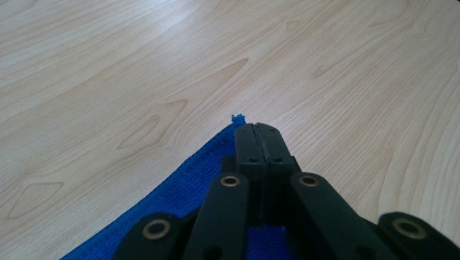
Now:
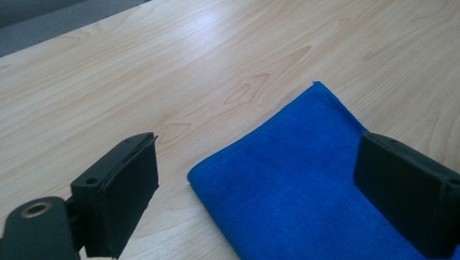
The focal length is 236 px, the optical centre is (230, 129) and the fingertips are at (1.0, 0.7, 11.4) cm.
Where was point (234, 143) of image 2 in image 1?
[115, 220]
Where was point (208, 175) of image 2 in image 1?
out of view
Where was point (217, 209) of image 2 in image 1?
out of view
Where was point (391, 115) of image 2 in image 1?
[338, 155]
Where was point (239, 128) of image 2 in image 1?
[134, 186]
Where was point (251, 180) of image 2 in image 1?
out of view
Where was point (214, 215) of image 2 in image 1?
out of view
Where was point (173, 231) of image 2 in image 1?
out of view
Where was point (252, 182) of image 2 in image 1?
out of view
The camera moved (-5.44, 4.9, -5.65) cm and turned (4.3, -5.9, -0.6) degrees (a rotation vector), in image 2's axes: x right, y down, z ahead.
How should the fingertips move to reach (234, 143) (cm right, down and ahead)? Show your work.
In image 1: (115, 220)
Lens distortion: small
With the camera's turn undone = (115, 220) rotated by (-4.3, 5.9, 0.6) degrees = (140, 235)
Parallax in x = 140 - 234 = -94 px
Pixels from centre = 140 - 230 = -90 px
Depth = (focal length * move right - pixels from centre * move ahead) / parallax = (236 * (-5.44) - (-90) * (-5.65)) / (-94) = (-1283.84 - 508.5) / (-94) = -1792.34 / (-94) = 19.1 cm
Right of the camera = (x - centre x) * depth / focal length = (234 - 230) * 19.1 / 236 = 0.3 cm
Down from the camera = (y - centre y) * depth / focal length = (143 - 129) * 19.1 / 236 = 1.1 cm
Offset = (right, down, depth) - fingertips = (0.3, 1.1, 19.1) - (1.0, 0.7, 11.4) = (-0.7, 0.4, 7.7) cm
Between the fingers? no
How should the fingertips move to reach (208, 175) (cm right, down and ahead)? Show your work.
In image 1: out of view, so can't triangulate
Depth by eye ≈ 17.0 cm
Right of the camera = (x - centre x) * depth / focal length = (208 - 230) * 17.0 / 236 = -1.6 cm
Down from the camera = (y - centre y) * depth / focal length = (175 - 129) * 17.0 / 236 = 3.3 cm
Offset = (right, down, depth) - fingertips = (-1.6, 3.3, 17.0) - (1.0, 0.7, 11.4) = (-2.6, 2.6, 5.6) cm
Between the fingers? no
